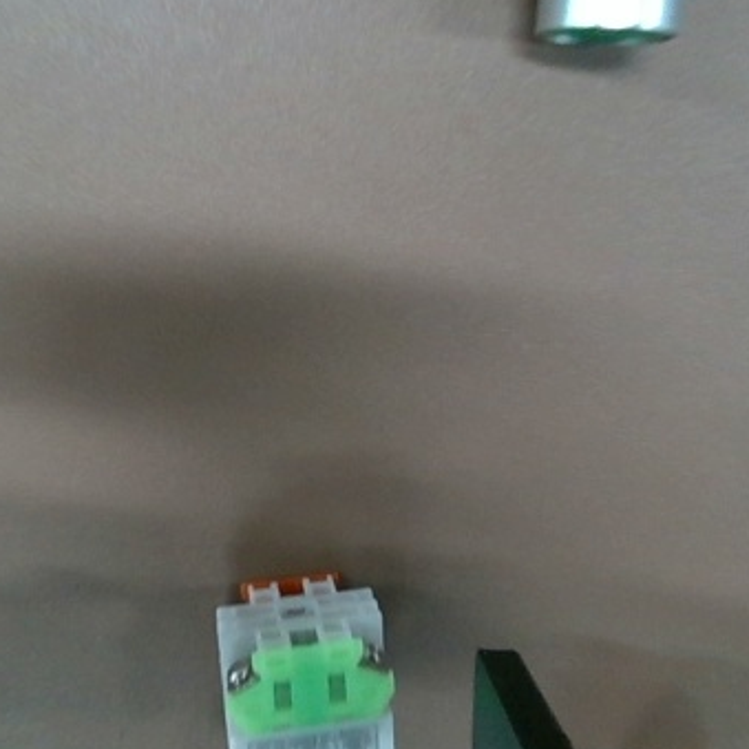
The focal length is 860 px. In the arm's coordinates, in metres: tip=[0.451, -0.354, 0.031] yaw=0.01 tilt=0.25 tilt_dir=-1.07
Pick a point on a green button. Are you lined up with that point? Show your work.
Green button: pixel (314, 697)
Where the gripper would land: (214, 561)
Gap right in the image ≈ 0.020 m
Gap up in the image ≈ -0.020 m
Image right, in the arm's axes = (cos(yaw), sin(yaw)) = (cos(0.01), sin(0.01)) = (1.000, 0.010)
Image up, in the arm's axes = (-sin(yaw), cos(yaw)) = (-0.010, 1.000)
Move = gap right × image right + gap up × image up = 0.020 × (1.000, 0.010) + (-0.020) × (-0.010, 1.000) = (0.020, -0.020) m
New position = tip + move = (0.451, -0.354) + (0.020, -0.020) = (0.471, -0.374) m
Distance to move = √(0.020² + (-0.020)²) = 0.028 m
Lined up (within 0.02 m)? 0.028 ≥ 0.02, so no
